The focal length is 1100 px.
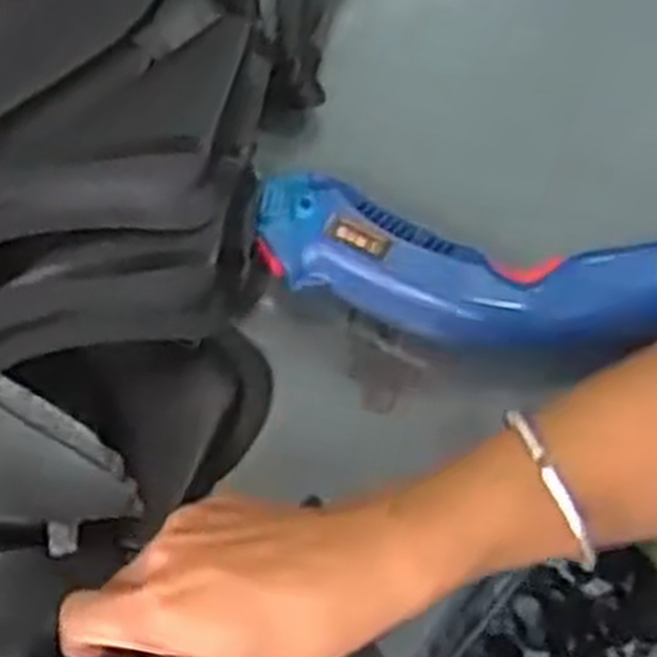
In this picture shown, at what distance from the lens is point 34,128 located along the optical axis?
472 millimetres

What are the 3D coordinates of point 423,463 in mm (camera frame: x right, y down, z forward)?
(41, 59, 477)

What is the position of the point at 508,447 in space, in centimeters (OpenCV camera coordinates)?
(6.4, 4.2, 39.1)

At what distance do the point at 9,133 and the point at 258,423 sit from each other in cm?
16.5

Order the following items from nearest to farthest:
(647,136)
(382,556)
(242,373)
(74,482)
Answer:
(382,556) < (74,482) < (242,373) < (647,136)

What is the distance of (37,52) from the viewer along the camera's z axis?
48.9 centimetres

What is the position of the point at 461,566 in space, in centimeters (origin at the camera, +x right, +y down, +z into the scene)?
(4.5, 8.0, 36.7)

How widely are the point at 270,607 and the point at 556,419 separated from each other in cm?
12.0

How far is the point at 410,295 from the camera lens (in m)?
0.479

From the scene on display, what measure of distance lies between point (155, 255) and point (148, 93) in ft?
0.250

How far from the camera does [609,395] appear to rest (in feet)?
1.275

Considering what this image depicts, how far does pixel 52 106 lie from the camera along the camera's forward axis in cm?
47.9

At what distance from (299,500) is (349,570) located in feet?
0.357

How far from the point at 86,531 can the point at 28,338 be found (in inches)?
3.22

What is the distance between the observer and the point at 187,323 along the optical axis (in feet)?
1.521

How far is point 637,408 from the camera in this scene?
1.257 ft

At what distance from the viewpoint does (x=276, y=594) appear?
36.4 cm

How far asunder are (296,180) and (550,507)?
0.195m

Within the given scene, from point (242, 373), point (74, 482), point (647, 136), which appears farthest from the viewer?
point (647, 136)

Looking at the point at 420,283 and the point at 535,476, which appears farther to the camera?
the point at 420,283

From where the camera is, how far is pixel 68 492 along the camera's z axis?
0.442 metres

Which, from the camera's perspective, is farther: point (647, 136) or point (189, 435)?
point (647, 136)

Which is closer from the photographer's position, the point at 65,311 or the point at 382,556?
the point at 382,556
